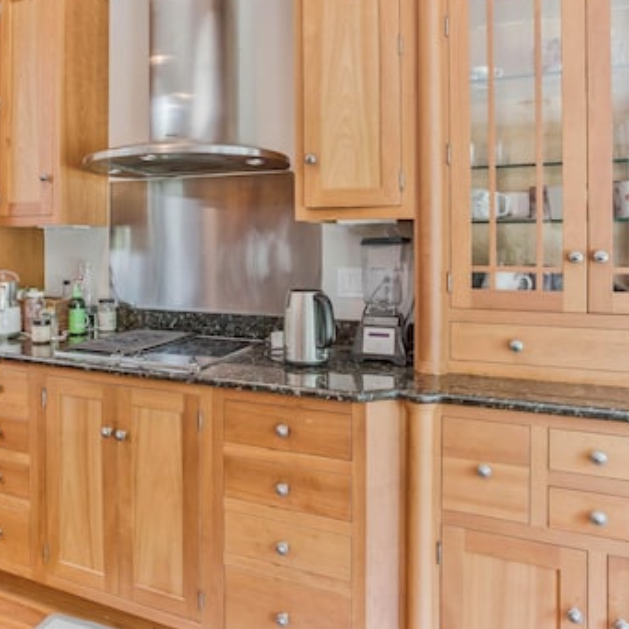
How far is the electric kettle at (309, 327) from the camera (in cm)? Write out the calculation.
Opposite edges: (309, 289), (309, 366)
True size ≈ 25.3 cm
Size in the image = 366 - 289 = 77 px
Focal length ≈ 580 px
Distance from the camera = focal length · true size / size in the image = 580 · 25.3 / 77 = 190.6 cm
